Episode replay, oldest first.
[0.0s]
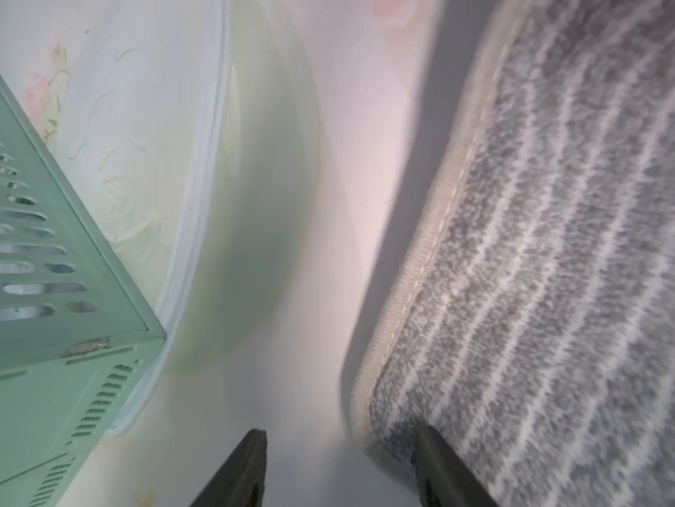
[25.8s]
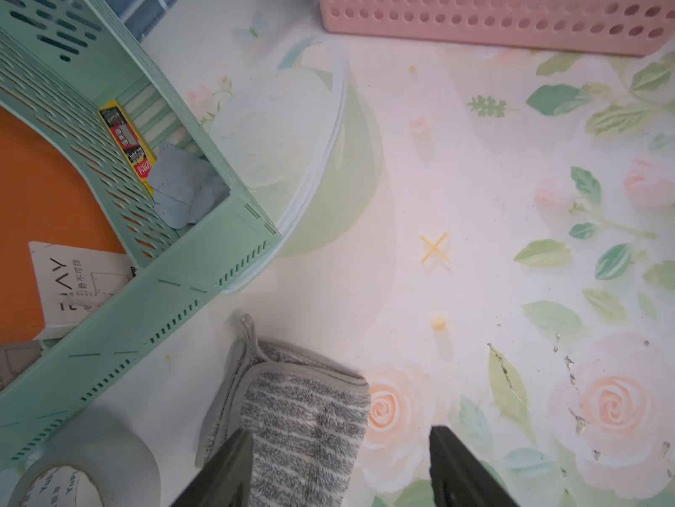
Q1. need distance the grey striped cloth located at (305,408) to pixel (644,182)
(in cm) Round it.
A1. 34

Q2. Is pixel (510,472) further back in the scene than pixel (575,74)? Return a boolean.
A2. False

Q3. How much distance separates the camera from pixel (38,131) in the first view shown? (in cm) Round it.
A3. 19

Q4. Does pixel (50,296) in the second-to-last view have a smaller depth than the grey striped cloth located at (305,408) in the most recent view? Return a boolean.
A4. True

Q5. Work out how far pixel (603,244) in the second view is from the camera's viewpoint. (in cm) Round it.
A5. 23

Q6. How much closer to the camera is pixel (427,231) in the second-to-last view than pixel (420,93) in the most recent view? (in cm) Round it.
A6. 19

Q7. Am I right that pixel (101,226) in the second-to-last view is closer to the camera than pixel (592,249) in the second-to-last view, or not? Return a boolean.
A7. False

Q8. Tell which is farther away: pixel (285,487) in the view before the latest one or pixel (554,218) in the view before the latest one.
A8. pixel (285,487) in the view before the latest one

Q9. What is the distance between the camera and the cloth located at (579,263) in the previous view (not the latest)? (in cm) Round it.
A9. 8

